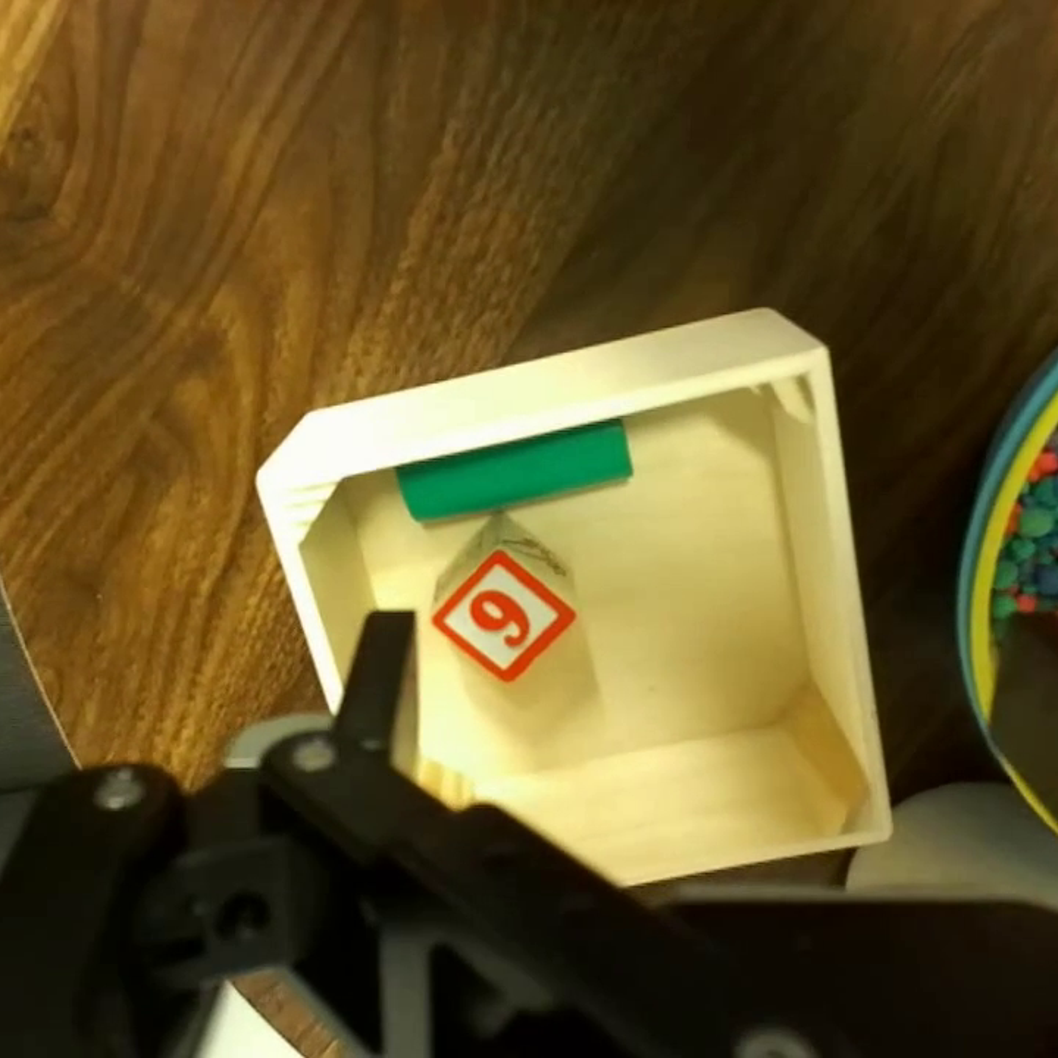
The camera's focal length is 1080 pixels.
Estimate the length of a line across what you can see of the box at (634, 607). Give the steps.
Physical span ≈ 13.3 cm
Edge pixels: (314, 664), (854, 569)
Span in the image = √((854 − 314)² + (664 − 569)²) = 548 px
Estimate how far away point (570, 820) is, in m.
0.33
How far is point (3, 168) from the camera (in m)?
0.28
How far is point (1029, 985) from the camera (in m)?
0.09
